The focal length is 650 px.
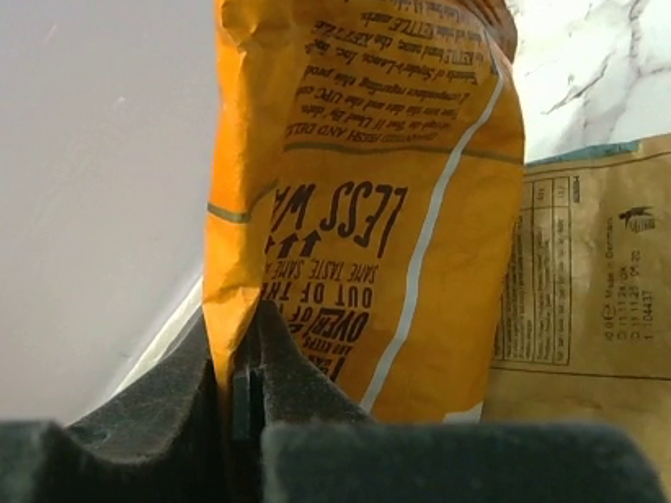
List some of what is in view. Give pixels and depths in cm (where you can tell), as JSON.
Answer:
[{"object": "tan-gold pouch", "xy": [650, 278]}, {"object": "orange snack packet", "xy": [373, 131], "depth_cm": 14.5}]

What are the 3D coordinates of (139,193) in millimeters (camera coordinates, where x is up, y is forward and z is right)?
(34, 367, -115)

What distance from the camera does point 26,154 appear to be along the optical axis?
326mm

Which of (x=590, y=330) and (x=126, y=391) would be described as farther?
(x=590, y=330)

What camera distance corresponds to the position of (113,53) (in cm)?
32.1

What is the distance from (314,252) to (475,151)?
0.191 feet

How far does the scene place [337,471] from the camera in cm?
3.3

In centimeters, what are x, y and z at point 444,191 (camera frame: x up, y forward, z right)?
(1.6, 17.6, 2.9)

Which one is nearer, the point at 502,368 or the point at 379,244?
the point at 379,244

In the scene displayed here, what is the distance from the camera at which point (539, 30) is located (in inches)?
11.99

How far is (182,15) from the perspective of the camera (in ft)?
1.07

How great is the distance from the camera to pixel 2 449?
3.2cm

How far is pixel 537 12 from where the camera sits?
1.017ft

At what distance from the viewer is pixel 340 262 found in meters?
0.16

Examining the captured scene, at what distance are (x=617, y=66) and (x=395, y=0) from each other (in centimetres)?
18.3

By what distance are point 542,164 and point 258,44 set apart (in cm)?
17.0

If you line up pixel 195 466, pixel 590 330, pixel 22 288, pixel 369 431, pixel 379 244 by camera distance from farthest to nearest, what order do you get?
pixel 22 288 > pixel 590 330 > pixel 379 244 > pixel 195 466 > pixel 369 431

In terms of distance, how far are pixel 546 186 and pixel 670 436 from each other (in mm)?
88
